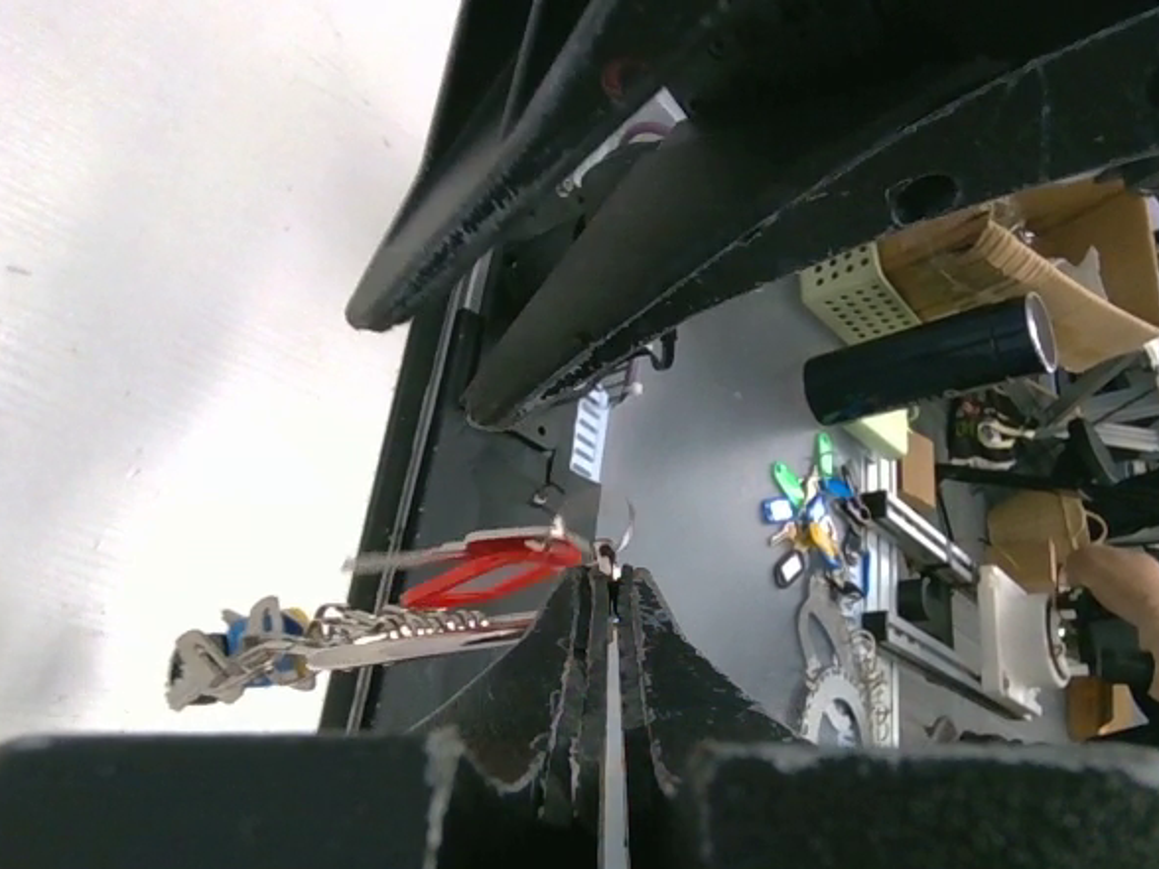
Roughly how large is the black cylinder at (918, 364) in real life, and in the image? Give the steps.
True size ≈ 21.4 cm
Opposite edges: (804, 394), (1050, 330)
Size in the image = √((1050 − 804)² + (394 − 330)²) = 254 px
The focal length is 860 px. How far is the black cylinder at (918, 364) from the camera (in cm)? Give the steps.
Depth = focal length × true size / size in the image = 860 × 21.4 / 254 = 72.5 cm
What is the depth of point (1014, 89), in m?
0.114
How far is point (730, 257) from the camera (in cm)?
13.4
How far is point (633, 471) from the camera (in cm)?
58.8
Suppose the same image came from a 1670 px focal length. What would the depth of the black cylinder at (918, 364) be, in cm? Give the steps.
Depth = focal length × true size / size in the image = 1670 × 21.4 / 254 = 140.7 cm
